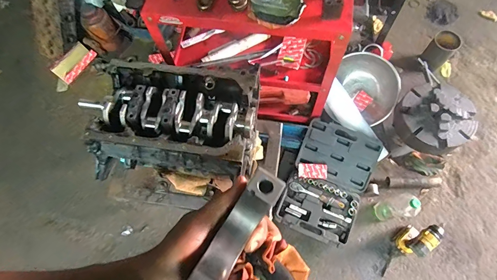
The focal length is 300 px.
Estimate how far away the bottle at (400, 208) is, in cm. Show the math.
Opposite edges: (372, 209), (421, 203)
Actual span ≈ 19.7 cm
Span in pixels = √((421 - 372)² + (209 - 203)²) = 49 px
Depth = focal length × actual span / span in pixels = 300 × 19.7 / 49 = 120.6 cm
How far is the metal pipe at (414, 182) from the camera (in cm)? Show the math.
Opposite edges: (386, 182), (441, 182)
Actual span ≈ 25.5 cm
Span in pixels = 441 - 386 = 55 px
Depth = focal length × actual span / span in pixels = 300 × 25.5 / 55 = 139.1 cm
